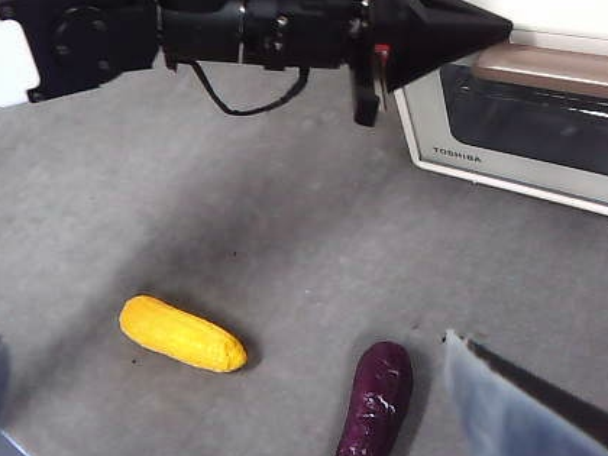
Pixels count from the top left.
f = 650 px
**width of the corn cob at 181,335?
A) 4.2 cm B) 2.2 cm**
A

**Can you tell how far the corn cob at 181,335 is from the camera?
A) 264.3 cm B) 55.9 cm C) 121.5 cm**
B

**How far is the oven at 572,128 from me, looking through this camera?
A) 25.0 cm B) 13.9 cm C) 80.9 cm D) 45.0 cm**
D

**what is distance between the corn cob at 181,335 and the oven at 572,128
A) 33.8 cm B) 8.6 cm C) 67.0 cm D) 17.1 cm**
A

